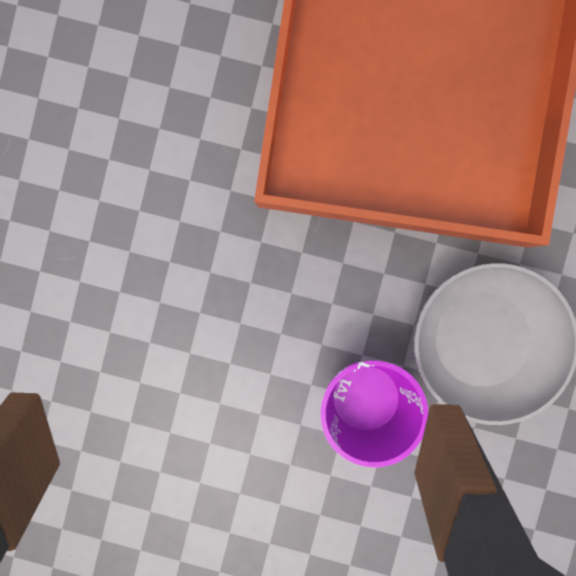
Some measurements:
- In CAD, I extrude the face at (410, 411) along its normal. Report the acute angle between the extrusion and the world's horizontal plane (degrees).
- Approximately 12 deg
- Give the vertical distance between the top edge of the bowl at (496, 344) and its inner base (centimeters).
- Approximately 1.8cm
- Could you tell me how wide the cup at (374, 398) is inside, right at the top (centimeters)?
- Approximately 4.6cm
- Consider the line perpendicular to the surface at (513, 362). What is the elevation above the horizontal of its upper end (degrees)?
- Approximately 90 deg
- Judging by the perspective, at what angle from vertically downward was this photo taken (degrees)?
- Approximately 2 deg
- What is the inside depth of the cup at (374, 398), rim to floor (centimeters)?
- Approximately 2.9cm
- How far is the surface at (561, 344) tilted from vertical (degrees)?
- Approximately 32 deg
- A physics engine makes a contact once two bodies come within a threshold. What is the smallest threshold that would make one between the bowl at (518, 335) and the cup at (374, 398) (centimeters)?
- Approximately 0.7cm
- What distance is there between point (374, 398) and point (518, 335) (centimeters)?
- Approximately 8.5cm
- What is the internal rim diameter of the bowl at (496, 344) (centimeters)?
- Approximately 7.8cm
